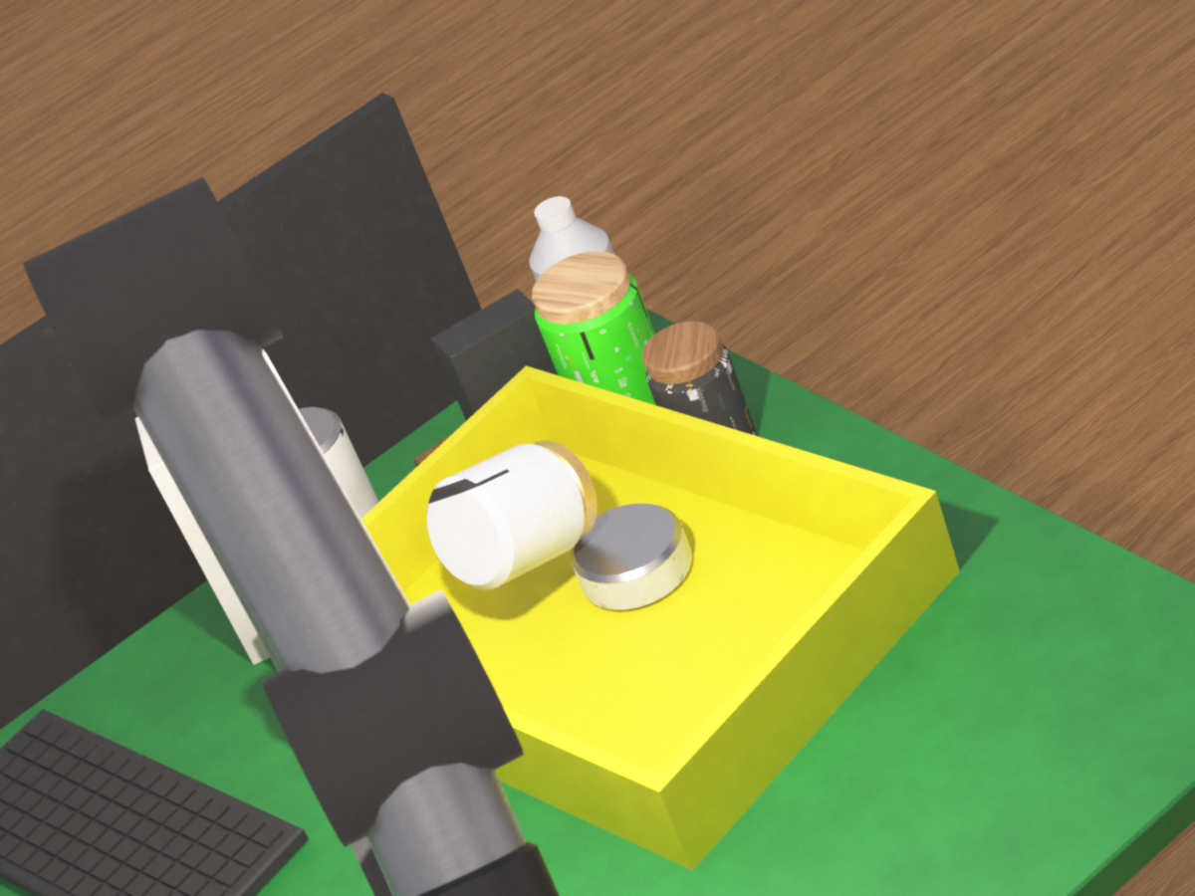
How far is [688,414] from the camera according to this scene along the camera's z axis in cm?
191.0

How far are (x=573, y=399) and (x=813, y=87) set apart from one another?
80.74 inches

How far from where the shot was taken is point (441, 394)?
2.499m

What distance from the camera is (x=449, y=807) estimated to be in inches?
40.95

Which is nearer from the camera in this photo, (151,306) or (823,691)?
(151,306)

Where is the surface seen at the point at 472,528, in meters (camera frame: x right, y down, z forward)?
(-0.088, 0.056, 1.795)

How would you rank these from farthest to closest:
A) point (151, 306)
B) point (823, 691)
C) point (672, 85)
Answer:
point (672, 85) > point (823, 691) > point (151, 306)

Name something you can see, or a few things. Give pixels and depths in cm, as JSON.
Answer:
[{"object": "jar", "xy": [595, 323], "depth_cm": 195.1}]

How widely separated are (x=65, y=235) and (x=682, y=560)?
265.5cm

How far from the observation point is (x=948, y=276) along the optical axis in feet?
11.257

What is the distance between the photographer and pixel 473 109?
4.191m

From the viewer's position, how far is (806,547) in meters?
1.844

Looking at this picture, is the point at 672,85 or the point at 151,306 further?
the point at 672,85

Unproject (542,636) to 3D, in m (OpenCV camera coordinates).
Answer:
(-0.040, 0.137, 1.857)

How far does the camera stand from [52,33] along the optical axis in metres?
4.938

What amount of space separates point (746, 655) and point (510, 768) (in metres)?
0.183

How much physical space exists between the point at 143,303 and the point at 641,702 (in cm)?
78.6

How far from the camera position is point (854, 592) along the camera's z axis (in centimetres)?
169.5
